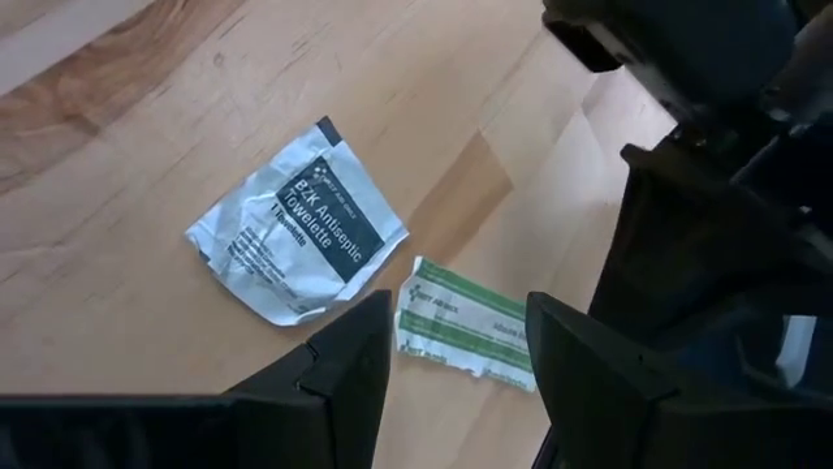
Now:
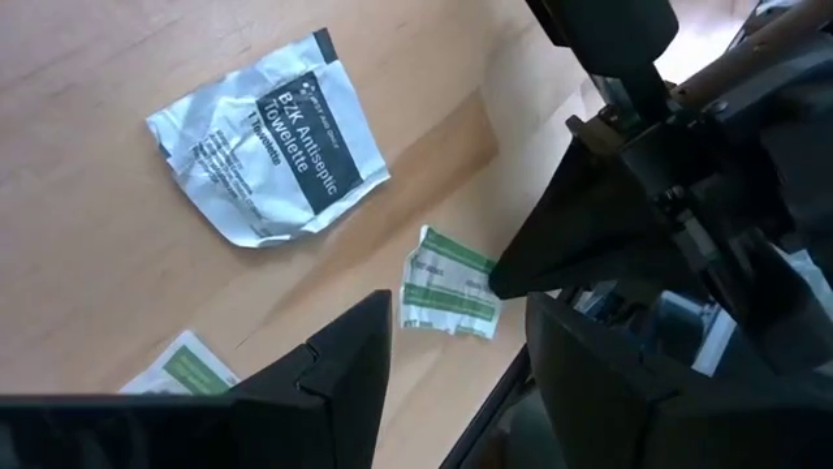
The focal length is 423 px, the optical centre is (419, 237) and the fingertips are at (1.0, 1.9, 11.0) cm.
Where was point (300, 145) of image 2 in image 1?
[321, 223]
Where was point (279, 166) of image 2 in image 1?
[305, 246]
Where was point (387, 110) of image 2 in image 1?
[395, 173]
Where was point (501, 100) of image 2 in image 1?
[505, 138]
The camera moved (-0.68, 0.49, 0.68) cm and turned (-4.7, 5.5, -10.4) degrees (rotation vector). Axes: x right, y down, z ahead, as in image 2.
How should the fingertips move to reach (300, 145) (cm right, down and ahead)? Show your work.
Match in image 1: (321, 223)
Lens distortion: small
With the camera's turn undone = (321, 223) rotated by (4.7, -5.5, 10.4) degrees = (284, 165)
Parallax in y = 165 - 145 = 20 px
Pixels from centre = 165 - 237 = -72 px
Depth = (focal length * move down - pixels from centre * move ahead) / parallax = (423 * 0.49 - (-72) * 0.68) / 20 = (207.27 - (-48.96)) / 20 = 256.23 / 20 = 12.8 cm
Right of the camera = (x - centre x) * depth / focal length = (300 - 419) * 12.8 / 423 = -3.6 cm
Down from the camera = (y - centre y) * depth / focal length = (145 - 237) * 12.8 / 423 = -2.8 cm
From the fingertips = (right, down, depth) - fingertips = (-3.6, -2.8, 12.8) - (1.0, 1.9, 11.0) = (-4.6, -4.7, 1.8) cm
Between the fingers? no
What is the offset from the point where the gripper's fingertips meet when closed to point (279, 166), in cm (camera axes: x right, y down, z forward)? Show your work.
Match in image 1: (305, 246)
Lens distortion: small
With the camera's turn undone = (305, 246) rotated by (4.7, -5.5, 10.4) degrees = (263, 186)
Parallax in y = 186 - 166 = 20 px
Pixels from centre = 186 - 237 = -51 px
Depth = (focal length * move down - pixels from centre * move ahead) / parallax = (423 * 0.49 - (-51) * 0.68) / 20 = (207.27 - (-34.68)) / 20 = 241.95 / 20 = 12.1 cm
Right of the camera = (x - centre x) * depth / focal length = (279 - 419) * 12.1 / 423 = -4.0 cm
Down from the camera = (y - centre y) * depth / focal length = (166 - 237) * 12.1 / 423 = -2.0 cm
From the fingertips = (right, down, depth) - fingertips = (-4.0, -2.0, 12.1) - (1.0, 1.9, 11.0) = (-5.0, -3.9, 1.1) cm
Between the fingers? no
